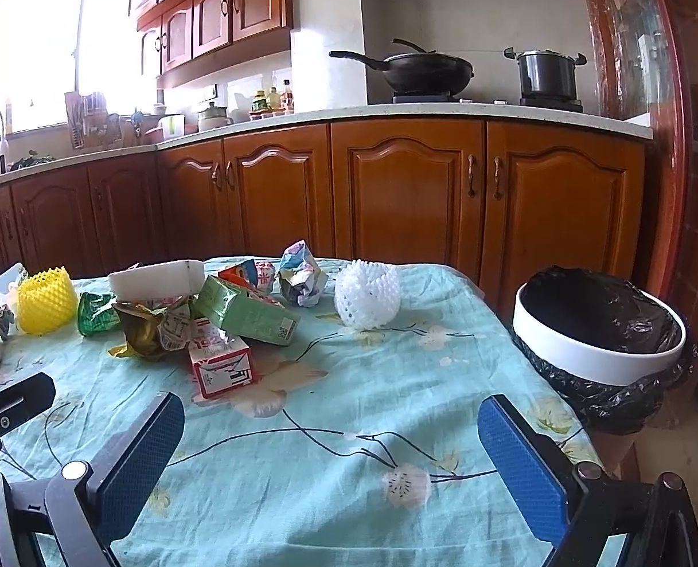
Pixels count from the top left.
Input: How far into the scene is the floral tablecloth at pixel x=321, y=473, counting from the camera?
A. 0.180 m B. 0.375 m
Output: A.
Input: Compute the depth of the bag-lined bin at pixel x=599, y=335 in camera coordinates.
A. 0.082 m B. 0.173 m C. 0.361 m
Output: C.
Input: Any idea how far the red carton at pixel x=221, y=364 is from the floral tablecloth at pixel x=321, y=473?
A. 0.116 m B. 0.066 m C. 0.037 m D. 0.021 m
Output: A.
Input: What distance is pixel x=339, y=1 from the camera at?
A. 1.074 m B. 0.620 m C. 1.862 m
Output: A.
